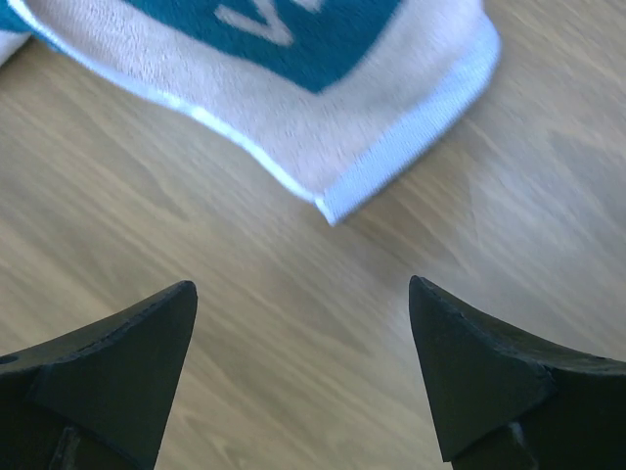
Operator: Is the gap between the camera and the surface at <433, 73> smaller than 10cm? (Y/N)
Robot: N
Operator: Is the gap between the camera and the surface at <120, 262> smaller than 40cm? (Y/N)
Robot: Y
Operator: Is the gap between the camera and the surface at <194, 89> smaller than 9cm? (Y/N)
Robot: N
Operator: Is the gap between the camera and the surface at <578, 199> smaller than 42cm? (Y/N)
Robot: Y
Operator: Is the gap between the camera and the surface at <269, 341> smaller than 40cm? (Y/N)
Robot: Y
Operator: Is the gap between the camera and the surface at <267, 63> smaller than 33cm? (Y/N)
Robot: Y
